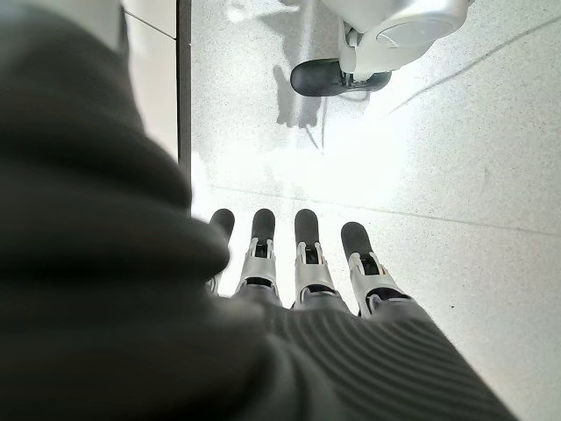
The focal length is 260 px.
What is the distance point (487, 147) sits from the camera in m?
0.506

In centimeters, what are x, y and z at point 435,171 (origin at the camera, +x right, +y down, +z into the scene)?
(35.9, -8.5, 53.7)

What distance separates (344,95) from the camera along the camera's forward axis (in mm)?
541

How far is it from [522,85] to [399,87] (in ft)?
0.704

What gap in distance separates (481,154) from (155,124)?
625mm

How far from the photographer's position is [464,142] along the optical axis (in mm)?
514

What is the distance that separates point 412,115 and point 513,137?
188 millimetres

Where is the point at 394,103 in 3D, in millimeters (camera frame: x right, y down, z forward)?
(269, -221, 526)

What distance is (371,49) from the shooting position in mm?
271

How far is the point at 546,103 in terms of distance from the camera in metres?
0.466

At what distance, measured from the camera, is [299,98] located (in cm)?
56.0

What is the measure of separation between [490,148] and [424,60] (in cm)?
21.4

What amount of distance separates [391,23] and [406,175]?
1.301 feet

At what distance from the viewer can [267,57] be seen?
0.551m

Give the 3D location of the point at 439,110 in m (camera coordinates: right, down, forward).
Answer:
(0.351, -0.201, 0.510)

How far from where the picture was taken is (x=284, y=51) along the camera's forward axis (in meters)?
0.542

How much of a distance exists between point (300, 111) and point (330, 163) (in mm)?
130

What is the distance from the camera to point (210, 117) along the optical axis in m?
0.604
